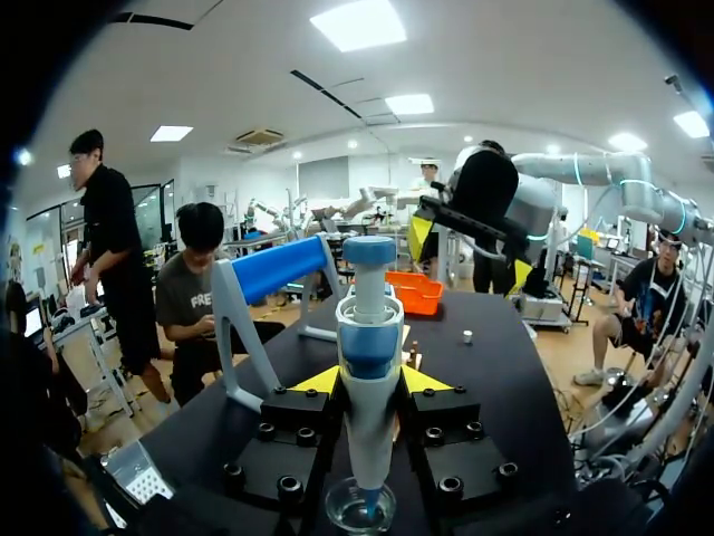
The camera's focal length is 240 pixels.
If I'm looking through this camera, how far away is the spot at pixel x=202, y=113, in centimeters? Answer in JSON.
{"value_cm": 189.2}
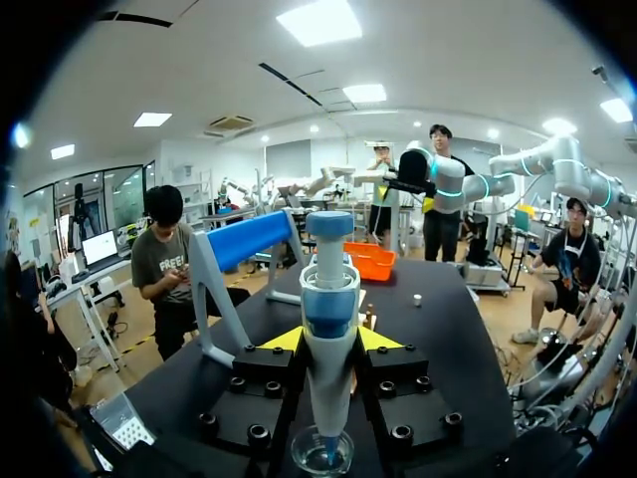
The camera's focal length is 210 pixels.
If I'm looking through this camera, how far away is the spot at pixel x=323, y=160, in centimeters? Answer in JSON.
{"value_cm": 549.0}
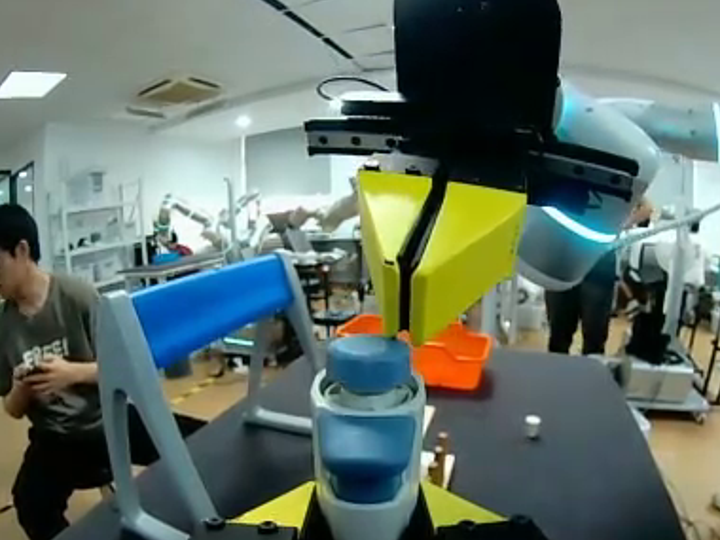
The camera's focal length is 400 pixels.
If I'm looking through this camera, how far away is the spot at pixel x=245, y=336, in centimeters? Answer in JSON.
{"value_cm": 286.9}
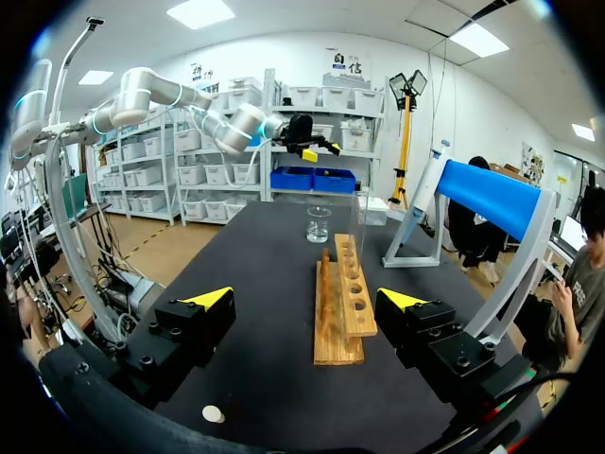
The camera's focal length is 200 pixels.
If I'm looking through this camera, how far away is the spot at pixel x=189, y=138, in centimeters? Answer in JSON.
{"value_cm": 178.5}
